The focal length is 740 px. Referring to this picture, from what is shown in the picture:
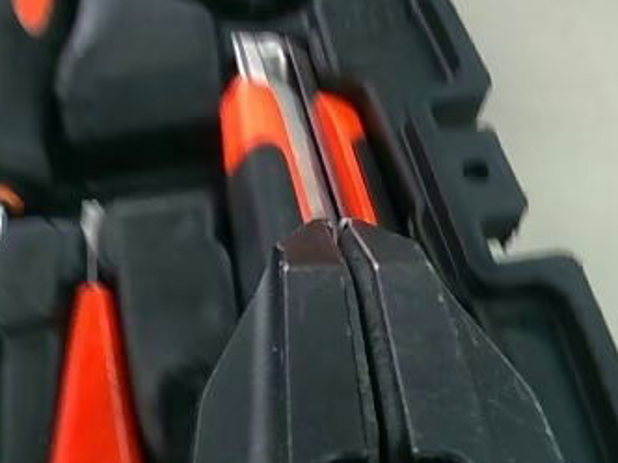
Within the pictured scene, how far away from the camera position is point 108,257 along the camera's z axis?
12.7 centimetres

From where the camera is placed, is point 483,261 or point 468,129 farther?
point 468,129

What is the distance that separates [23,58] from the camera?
0.151 metres

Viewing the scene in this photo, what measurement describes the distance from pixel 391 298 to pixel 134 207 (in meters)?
0.073

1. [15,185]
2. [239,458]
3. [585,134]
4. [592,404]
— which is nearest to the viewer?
[239,458]

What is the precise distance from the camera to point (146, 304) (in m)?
0.121

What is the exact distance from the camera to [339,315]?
0.069 m

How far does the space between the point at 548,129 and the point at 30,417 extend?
127mm

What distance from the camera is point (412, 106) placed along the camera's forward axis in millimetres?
139

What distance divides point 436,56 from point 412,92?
0.011 meters

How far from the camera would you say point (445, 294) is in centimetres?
7.5

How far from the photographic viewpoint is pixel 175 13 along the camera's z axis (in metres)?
0.159

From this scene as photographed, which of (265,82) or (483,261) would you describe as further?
(265,82)

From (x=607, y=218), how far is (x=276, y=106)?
0.075m

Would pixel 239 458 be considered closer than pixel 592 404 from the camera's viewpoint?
Yes

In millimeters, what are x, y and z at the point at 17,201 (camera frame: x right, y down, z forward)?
(-56, -6, 140)

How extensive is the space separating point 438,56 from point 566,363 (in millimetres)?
68

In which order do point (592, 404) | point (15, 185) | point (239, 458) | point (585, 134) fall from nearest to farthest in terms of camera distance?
point (239, 458) < point (592, 404) < point (15, 185) < point (585, 134)

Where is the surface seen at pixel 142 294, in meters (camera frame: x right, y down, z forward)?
(-0.028, 0.011, 0.122)

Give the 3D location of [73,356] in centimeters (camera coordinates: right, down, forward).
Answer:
(-3.8, 2.0, 11.7)

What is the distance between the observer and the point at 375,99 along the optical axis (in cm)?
14.6

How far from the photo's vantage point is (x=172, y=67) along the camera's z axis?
149 millimetres

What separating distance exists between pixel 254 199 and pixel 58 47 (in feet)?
0.212
